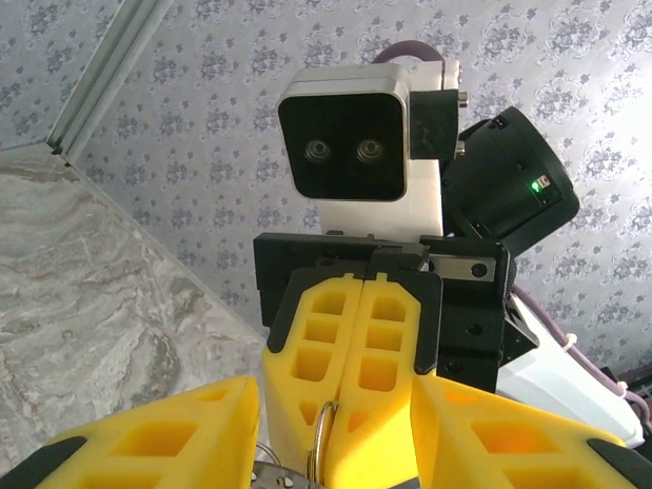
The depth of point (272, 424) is 11.8 centimetres.
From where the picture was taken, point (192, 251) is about 81.4 centimetres away.
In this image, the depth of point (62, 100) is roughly 68.4 centimetres.
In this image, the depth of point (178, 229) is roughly 80.0 centimetres.
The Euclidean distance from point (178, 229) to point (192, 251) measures 5.0 centimetres.
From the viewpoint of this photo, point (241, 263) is 80.3 centimetres away.
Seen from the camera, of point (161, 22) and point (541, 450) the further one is point (161, 22).
